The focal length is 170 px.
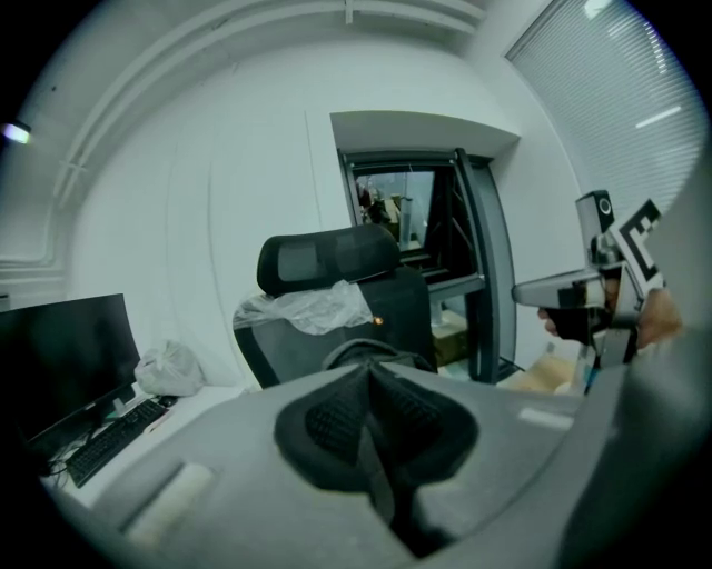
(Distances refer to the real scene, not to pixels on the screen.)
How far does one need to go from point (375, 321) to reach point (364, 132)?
2.747ft

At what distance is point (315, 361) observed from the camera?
0.358 meters

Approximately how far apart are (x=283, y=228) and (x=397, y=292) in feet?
1.413

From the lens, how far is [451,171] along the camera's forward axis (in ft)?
2.827

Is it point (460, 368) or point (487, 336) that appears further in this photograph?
point (460, 368)

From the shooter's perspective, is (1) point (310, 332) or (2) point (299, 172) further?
(2) point (299, 172)

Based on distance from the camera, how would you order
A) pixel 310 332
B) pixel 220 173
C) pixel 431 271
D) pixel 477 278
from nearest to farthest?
pixel 310 332
pixel 220 173
pixel 477 278
pixel 431 271

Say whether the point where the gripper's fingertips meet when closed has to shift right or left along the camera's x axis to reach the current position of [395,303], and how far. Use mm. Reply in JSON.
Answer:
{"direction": "right", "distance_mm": 85}

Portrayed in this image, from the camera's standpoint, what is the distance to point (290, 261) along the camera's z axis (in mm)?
384

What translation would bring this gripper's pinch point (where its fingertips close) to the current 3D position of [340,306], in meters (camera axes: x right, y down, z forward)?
(-0.055, 0.003, 0.285)

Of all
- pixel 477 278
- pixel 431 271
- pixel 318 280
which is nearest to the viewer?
pixel 318 280

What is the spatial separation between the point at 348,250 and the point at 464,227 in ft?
2.837

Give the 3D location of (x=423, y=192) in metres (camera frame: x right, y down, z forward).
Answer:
(0.489, -0.705, 1.185)

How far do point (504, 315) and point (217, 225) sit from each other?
1.768 meters

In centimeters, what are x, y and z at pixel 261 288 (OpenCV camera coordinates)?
(-21.4, 1.3, 33.3)

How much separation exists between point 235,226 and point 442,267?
1.324 m

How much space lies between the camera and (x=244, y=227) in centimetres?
52.2

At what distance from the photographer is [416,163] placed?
81.3 cm

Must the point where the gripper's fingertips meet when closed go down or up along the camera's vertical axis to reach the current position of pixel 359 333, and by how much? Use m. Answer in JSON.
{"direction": "down", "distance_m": 0.073}

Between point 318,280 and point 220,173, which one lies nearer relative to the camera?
point 318,280

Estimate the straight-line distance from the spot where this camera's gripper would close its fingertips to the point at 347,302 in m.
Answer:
0.292

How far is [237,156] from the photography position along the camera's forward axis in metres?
0.500

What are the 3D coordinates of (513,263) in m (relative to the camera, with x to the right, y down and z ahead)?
(1.119, -0.136, 0.983)

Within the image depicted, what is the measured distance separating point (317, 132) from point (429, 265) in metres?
1.245

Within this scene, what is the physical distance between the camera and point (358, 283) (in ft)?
1.438

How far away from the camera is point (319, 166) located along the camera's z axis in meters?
0.518

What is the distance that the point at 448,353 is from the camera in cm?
139.2
